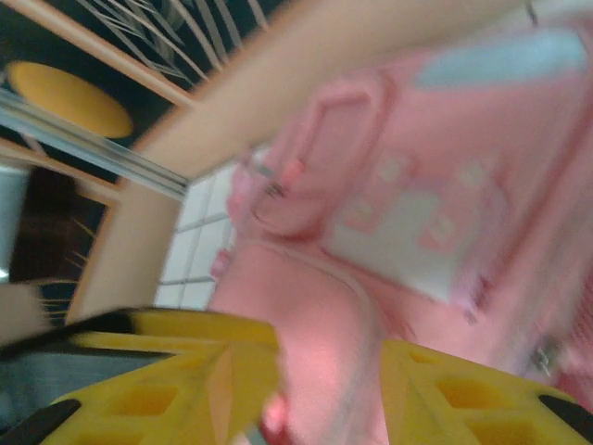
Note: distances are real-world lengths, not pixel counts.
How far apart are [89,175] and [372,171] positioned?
0.623m

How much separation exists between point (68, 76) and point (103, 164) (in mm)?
194

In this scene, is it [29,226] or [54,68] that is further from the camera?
[54,68]

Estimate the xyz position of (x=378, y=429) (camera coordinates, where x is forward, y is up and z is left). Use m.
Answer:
(0.180, -0.100, -0.041)

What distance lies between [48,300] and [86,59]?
0.397 metres

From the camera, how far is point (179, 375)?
73 millimetres

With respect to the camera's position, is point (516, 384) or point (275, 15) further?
point (275, 15)

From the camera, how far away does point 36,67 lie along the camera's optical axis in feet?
1.746

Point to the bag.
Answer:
(324,306)

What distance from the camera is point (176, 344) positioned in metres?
0.113

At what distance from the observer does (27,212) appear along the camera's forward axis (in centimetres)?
13.0

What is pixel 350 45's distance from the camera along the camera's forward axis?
1.301 ft

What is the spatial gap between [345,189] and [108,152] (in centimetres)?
58.4

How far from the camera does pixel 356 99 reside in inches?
12.26

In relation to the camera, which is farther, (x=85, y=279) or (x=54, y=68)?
(x=85, y=279)

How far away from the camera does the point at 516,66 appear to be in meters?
0.207

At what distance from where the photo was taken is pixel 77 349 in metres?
0.101

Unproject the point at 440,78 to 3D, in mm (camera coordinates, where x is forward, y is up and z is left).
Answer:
(252, 103, -100)
